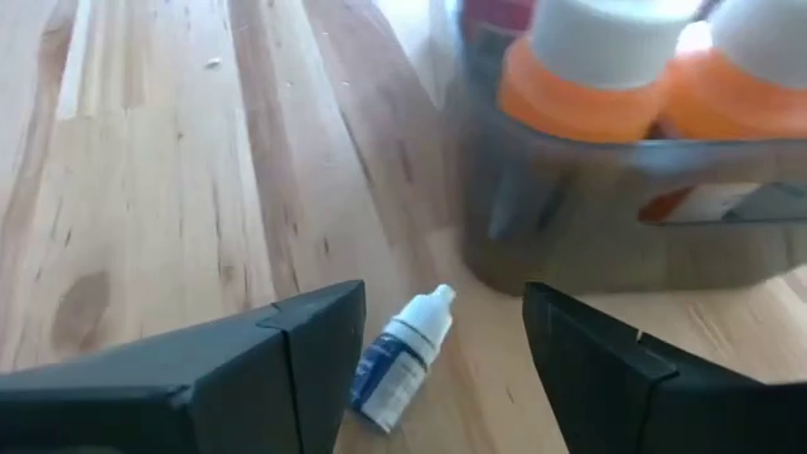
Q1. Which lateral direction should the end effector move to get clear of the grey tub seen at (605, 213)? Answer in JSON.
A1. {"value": "left"}

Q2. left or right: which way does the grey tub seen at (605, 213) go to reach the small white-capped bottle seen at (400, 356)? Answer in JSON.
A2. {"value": "left"}

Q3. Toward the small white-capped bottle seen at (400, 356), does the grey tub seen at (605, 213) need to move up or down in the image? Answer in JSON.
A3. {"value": "down"}

